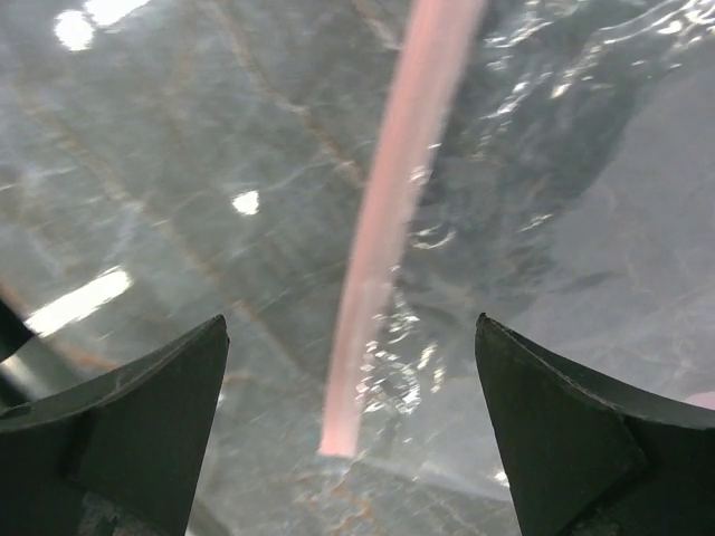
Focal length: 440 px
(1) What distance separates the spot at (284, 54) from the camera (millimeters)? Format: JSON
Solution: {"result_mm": 138}
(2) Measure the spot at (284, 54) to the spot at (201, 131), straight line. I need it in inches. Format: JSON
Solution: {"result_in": 1.5}
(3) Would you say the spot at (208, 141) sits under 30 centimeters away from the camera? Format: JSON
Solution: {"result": true}
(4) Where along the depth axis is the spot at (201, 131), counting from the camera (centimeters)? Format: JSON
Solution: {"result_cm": 14.9}
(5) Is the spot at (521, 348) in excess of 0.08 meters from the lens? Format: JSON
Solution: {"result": true}
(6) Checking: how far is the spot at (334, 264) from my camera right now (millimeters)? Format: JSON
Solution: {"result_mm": 168}
